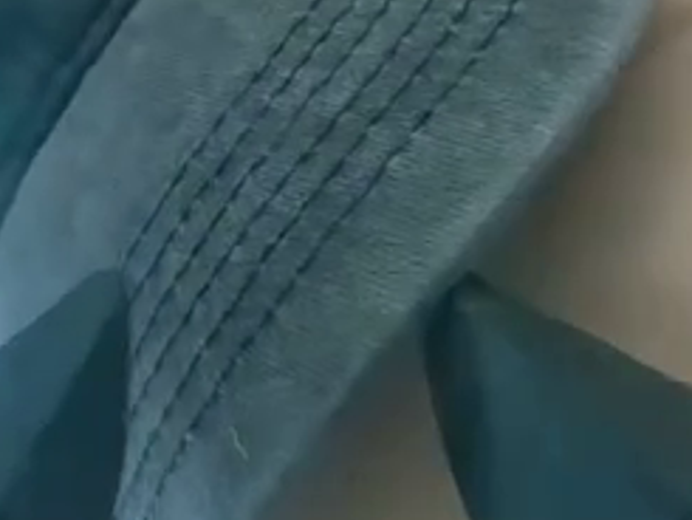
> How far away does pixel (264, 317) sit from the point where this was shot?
~12.4 centimetres
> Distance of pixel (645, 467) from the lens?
~7.0 centimetres
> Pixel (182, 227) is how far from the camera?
~13.3 centimetres
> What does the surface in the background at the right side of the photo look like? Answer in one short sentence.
It is a plain, blurry tan or beige surface.
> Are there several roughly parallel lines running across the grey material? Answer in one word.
Yes
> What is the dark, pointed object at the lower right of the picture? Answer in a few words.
A gripper finger
